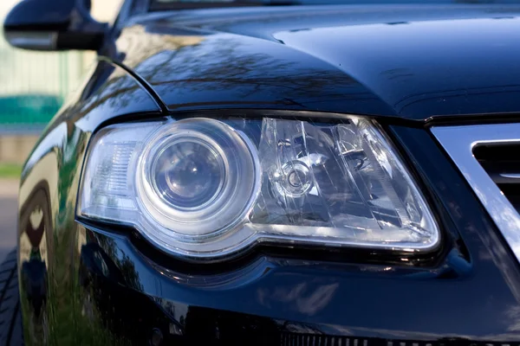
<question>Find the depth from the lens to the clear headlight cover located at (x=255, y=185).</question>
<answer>approximately 1.74 m</answer>
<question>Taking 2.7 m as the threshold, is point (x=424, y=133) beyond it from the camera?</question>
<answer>nope</answer>
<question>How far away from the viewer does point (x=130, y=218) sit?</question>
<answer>approximately 1.76 m</answer>
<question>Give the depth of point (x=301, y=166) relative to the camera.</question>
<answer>approximately 1.76 m</answer>
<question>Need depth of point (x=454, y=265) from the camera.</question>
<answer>approximately 1.64 m</answer>
